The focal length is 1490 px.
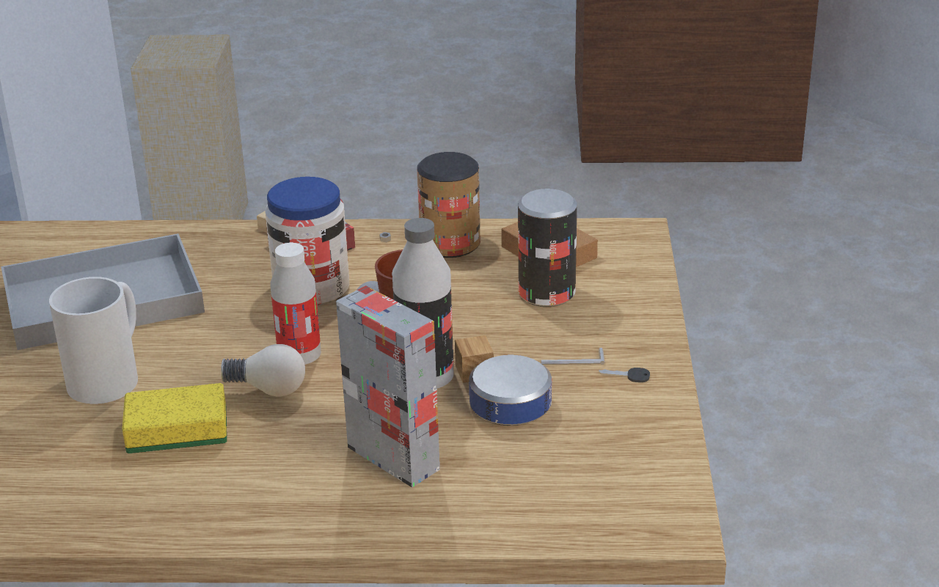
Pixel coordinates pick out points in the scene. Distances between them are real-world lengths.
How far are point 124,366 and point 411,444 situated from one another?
34.8 cm

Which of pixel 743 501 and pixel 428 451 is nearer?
pixel 428 451

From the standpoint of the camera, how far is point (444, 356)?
1556 mm

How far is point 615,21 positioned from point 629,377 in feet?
8.021

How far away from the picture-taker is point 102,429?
1521 mm

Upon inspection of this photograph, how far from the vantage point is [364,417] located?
1.440 m

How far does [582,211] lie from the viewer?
3.860 m

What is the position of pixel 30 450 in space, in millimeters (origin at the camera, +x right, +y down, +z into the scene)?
(-440, 158, 1494)

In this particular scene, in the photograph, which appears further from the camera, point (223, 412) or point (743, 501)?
point (743, 501)

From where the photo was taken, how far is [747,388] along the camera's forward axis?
3174 millimetres

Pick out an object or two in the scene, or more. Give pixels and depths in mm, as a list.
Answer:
- jar (312, 227): 1656 mm
- bulb (268, 370): 1531 mm

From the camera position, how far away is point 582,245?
1.769 metres

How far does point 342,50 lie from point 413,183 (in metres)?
0.977

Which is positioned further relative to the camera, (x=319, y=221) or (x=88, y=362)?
(x=319, y=221)

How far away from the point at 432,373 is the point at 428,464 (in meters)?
0.102

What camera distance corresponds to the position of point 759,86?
396.1 centimetres

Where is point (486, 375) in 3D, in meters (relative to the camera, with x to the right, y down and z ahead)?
(0.018, 0.084, 1.528)

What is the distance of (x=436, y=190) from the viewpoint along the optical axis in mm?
1753
